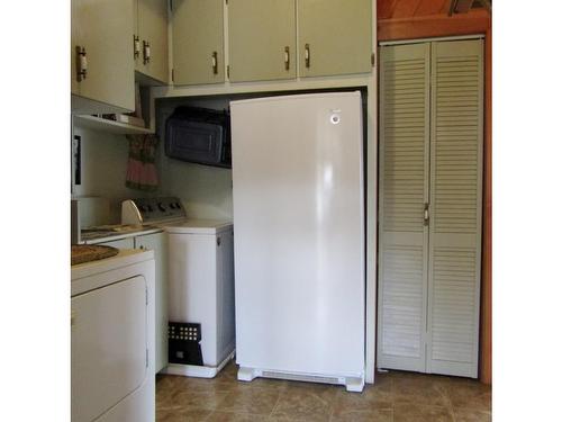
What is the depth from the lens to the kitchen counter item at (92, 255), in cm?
127.6
